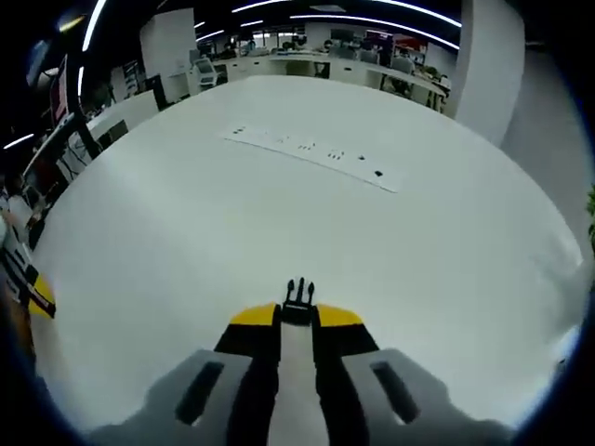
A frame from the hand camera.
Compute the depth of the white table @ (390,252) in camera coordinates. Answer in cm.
approx. 15.0 cm
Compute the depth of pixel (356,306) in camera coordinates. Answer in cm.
approx. 12.4 cm
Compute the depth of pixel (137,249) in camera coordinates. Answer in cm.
approx. 14.7 cm
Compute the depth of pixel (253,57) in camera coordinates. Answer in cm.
approx. 171.2 cm
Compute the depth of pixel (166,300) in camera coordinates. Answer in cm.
approx. 12.1 cm
